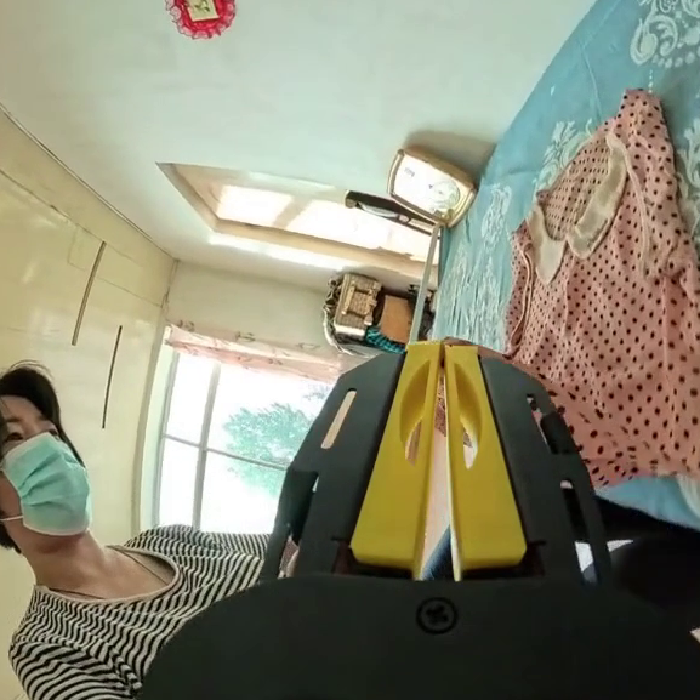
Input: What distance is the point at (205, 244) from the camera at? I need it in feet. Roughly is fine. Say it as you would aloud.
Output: Twelve feet.
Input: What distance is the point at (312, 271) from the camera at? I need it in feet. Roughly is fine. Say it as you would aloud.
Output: Twelve feet.
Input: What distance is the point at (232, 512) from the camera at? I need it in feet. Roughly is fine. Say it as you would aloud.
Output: Fourteen feet.
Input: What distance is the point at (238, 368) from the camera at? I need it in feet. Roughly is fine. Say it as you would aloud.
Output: Fourteen feet.
